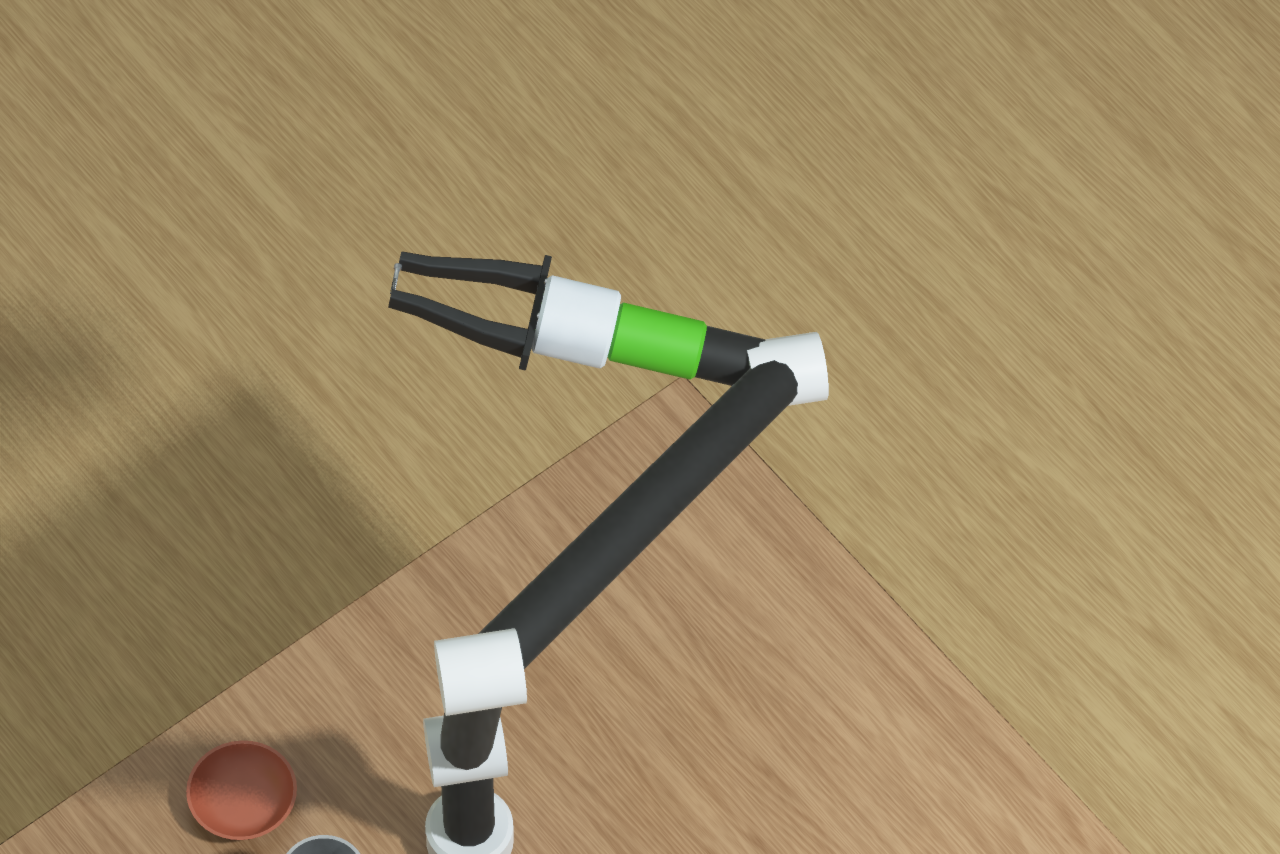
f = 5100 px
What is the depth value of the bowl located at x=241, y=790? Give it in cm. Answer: Approx. 427 cm.
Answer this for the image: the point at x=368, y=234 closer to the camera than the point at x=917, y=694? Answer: No.
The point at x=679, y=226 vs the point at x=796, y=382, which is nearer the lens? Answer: The point at x=796, y=382.
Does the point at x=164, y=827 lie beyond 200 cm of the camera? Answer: Yes.
